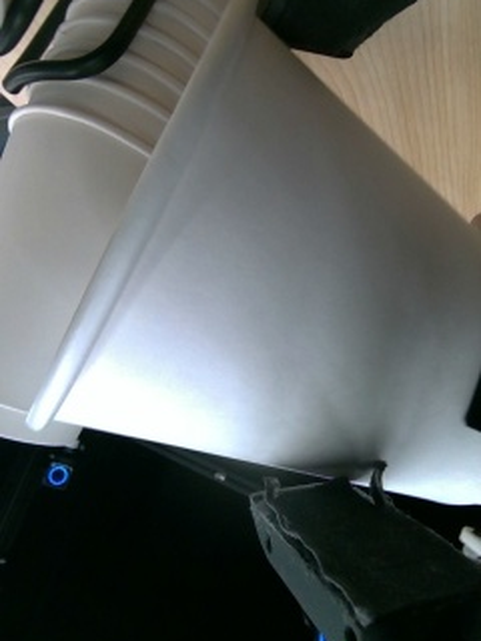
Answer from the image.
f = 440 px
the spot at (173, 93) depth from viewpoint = 15.5 cm
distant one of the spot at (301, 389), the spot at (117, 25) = the spot at (117, 25)
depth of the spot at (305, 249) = 6.4 cm
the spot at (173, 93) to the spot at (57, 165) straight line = 4.9 cm
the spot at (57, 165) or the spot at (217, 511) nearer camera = the spot at (57, 165)
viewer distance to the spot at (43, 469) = 138.3 cm
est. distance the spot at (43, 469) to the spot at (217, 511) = 58.8 cm
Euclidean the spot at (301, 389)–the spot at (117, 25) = 15.1 cm
